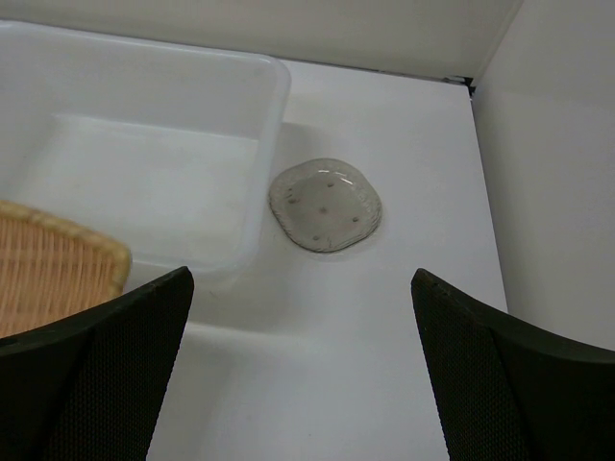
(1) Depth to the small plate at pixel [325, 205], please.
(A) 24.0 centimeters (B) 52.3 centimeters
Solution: (B) 52.3 centimeters
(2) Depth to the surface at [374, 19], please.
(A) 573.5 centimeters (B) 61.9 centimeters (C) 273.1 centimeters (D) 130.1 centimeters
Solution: (B) 61.9 centimeters
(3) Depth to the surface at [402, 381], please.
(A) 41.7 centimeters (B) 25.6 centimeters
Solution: (A) 41.7 centimeters
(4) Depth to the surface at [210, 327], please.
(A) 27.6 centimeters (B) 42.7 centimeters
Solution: (B) 42.7 centimeters
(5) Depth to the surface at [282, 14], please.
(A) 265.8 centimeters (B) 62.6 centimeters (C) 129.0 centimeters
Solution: (B) 62.6 centimeters
